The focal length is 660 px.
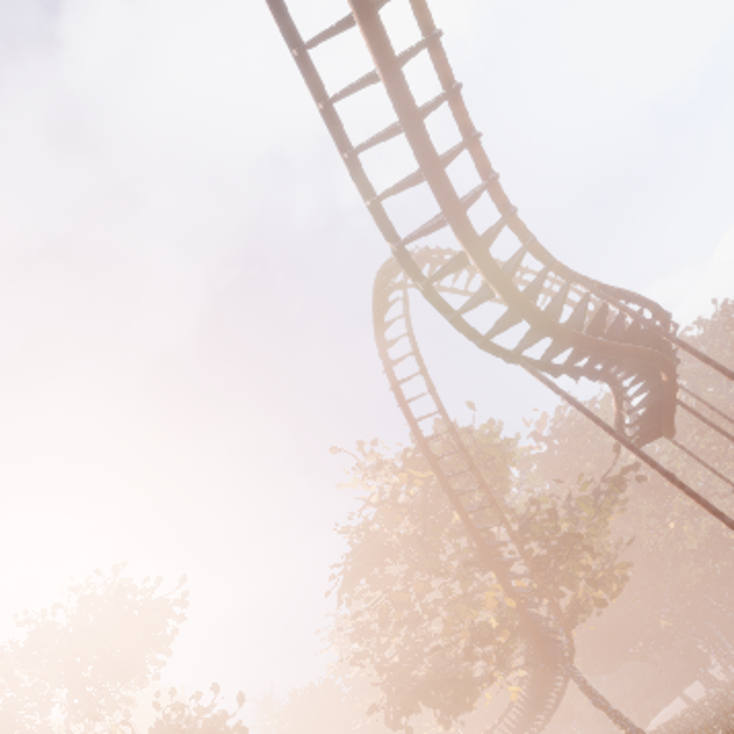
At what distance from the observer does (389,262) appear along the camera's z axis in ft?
104

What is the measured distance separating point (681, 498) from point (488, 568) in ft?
193

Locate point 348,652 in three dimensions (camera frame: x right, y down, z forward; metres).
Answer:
(-2.10, 29.21, 65.65)

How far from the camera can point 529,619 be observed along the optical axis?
29787 mm

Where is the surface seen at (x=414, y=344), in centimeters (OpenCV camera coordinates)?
(183, -86, 2803)

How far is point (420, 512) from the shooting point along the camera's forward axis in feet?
107

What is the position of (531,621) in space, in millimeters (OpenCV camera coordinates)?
(7209, 11499, 29903)

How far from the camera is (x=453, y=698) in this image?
2954 centimetres

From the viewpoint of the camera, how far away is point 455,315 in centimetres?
1347

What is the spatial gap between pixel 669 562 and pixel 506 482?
42.6m

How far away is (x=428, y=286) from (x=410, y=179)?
2329mm

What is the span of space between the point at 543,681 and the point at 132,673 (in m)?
21.6

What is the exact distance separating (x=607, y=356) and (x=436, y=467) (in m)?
13.1

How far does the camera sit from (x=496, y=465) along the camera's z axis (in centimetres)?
3472

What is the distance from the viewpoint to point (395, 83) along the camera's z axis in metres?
10.9

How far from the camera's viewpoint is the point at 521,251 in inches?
521

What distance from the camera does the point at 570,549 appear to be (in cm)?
3084
